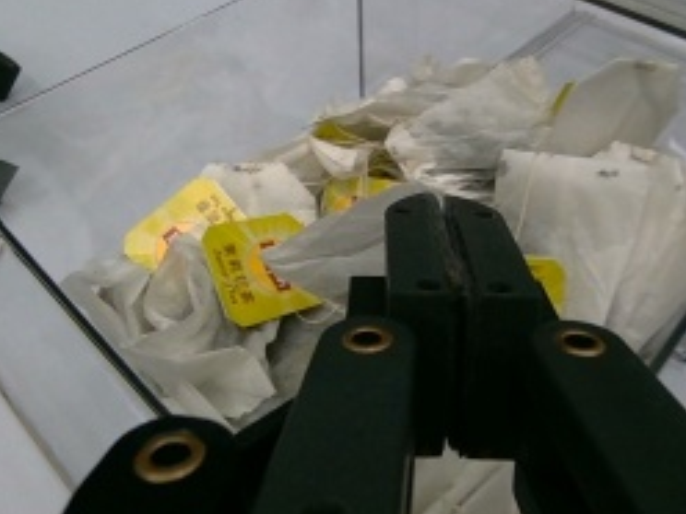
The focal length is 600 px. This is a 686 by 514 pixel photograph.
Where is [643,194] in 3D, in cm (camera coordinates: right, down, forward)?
(7.6, -1.6, 14.6)

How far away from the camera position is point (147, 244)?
17.0cm

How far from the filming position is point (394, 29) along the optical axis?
207mm

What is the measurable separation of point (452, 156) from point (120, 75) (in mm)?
95

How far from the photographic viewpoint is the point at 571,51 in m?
0.318

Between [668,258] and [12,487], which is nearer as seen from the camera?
[668,258]

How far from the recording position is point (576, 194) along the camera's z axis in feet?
0.501

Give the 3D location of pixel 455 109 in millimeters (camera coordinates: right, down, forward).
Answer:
(36, -48, 189)

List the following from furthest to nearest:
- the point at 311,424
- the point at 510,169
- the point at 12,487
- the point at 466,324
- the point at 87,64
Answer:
the point at 87,64
the point at 12,487
the point at 510,169
the point at 466,324
the point at 311,424

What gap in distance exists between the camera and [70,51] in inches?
13.81

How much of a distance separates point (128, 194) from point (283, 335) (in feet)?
0.227

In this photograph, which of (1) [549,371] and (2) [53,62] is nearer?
(1) [549,371]

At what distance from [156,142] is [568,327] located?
5.68 inches

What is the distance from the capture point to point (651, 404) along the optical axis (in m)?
0.059

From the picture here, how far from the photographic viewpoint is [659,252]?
0.144m

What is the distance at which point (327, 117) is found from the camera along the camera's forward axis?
0.631 feet

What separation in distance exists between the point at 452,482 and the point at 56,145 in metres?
0.128

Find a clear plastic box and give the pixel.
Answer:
[31, 344]
